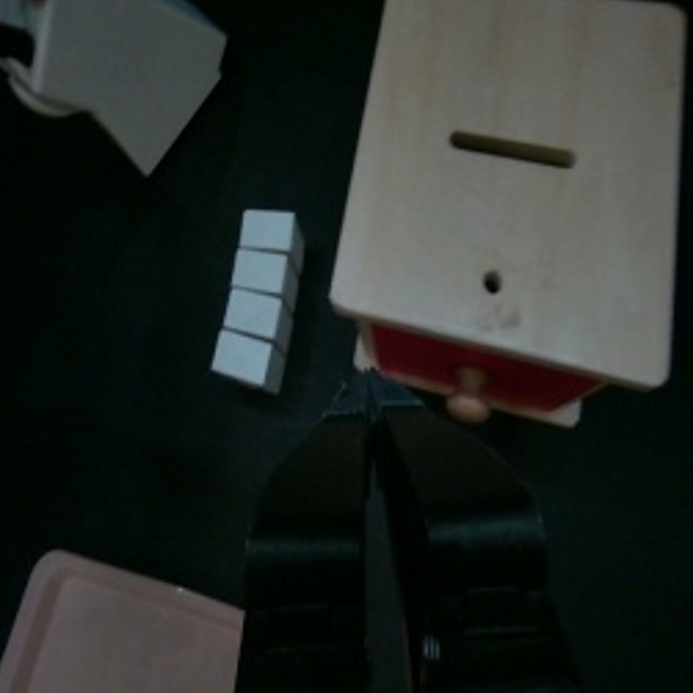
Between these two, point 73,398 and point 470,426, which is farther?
point 73,398

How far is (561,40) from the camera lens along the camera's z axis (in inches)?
8.60

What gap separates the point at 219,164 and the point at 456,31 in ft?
0.701

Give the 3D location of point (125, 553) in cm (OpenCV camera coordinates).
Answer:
(-15.7, 11.0, 30.5)

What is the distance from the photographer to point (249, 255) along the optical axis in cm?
30.6

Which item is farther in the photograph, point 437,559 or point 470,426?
point 470,426

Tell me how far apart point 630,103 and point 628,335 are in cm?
8.8

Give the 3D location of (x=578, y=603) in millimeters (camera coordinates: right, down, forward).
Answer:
(142, 118, 262)

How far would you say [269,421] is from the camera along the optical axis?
31.2cm

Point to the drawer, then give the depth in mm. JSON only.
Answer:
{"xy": [517, 186], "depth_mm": 207}

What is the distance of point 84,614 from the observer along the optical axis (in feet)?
0.974

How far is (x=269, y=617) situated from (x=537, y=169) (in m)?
0.197

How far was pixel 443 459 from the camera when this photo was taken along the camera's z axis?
0.296 feet

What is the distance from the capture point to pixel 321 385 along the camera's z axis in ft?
1.025

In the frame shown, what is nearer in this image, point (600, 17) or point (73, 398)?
point (600, 17)

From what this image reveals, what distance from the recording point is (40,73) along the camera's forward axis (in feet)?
0.941

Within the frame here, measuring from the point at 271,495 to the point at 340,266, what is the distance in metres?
0.140

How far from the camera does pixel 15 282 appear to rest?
365 millimetres
